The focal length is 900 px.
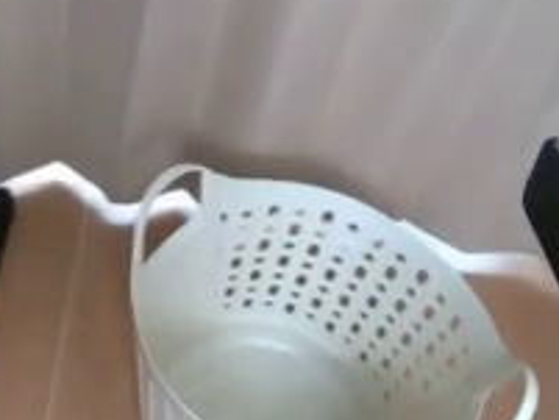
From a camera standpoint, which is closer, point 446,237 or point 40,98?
point 40,98

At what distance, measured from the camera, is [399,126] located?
128.7 cm

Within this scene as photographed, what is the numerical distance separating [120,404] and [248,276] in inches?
10.01

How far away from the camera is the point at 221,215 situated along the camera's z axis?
3.637 ft

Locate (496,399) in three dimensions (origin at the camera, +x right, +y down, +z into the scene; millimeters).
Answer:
(232, 207, 1035)

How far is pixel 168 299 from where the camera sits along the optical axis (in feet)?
3.767

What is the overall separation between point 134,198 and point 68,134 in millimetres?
146

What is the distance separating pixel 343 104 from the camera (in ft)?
4.079

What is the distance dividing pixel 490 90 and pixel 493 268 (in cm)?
42.1

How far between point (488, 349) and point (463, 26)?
386mm

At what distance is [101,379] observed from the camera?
125.8 centimetres

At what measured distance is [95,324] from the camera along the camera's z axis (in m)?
1.309

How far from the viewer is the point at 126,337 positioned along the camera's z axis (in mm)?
1307

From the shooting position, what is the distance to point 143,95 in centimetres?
120.5

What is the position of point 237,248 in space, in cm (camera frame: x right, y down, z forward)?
(-5.9, 4.9, 118.8)

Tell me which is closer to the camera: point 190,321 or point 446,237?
point 190,321

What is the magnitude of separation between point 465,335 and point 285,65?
393 millimetres

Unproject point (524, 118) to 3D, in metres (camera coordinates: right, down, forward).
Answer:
(0.319, -0.124, 1.269)

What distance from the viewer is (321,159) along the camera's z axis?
133.7cm

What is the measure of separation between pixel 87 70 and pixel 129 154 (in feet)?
0.466

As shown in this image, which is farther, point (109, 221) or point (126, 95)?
point (109, 221)
